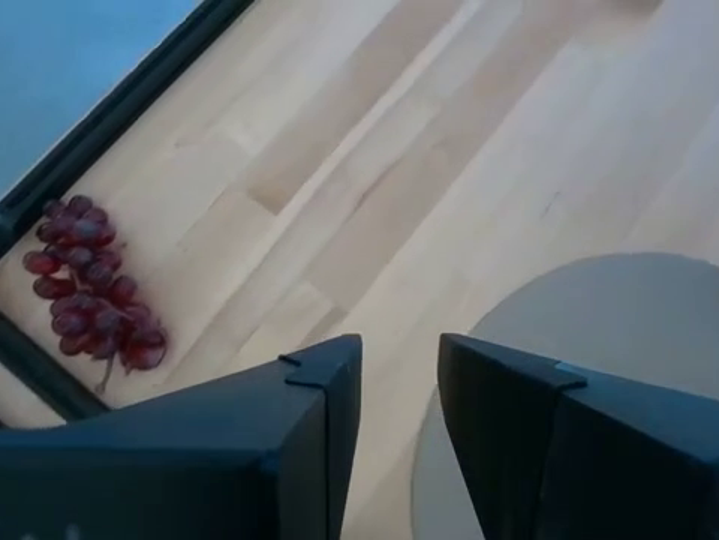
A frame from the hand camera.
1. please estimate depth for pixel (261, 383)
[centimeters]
Estimated at 6.8 cm.
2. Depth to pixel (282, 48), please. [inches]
I'd estimate 16.8 in.
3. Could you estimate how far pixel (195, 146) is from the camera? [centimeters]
About 40.1 cm from the camera.
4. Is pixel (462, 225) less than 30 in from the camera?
yes
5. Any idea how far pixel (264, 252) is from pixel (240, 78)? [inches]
6.2 in or so.
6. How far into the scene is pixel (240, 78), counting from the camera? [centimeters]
Estimated at 41.8 cm.
